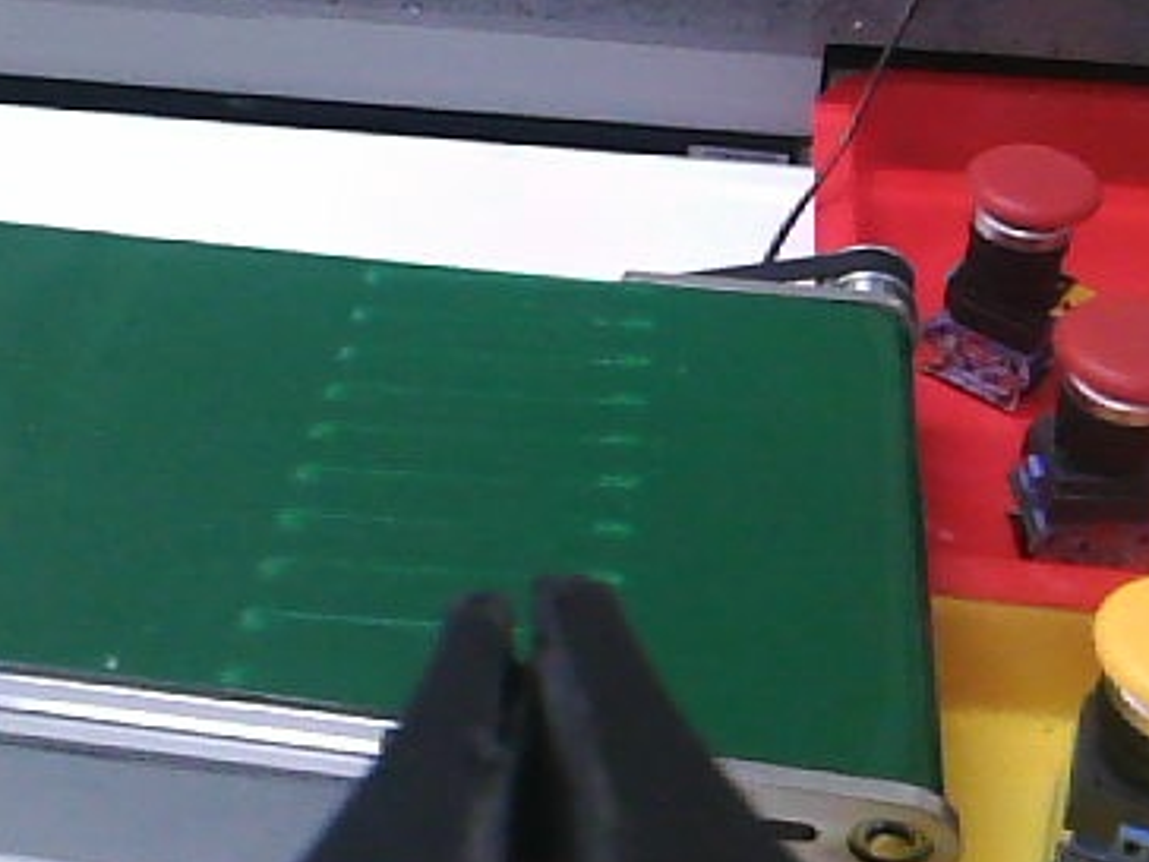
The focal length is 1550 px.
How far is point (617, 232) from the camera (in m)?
0.559
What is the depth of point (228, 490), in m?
0.361
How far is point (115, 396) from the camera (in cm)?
38.5
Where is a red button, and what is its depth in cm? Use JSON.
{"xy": [1033, 187], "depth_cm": 44.4}
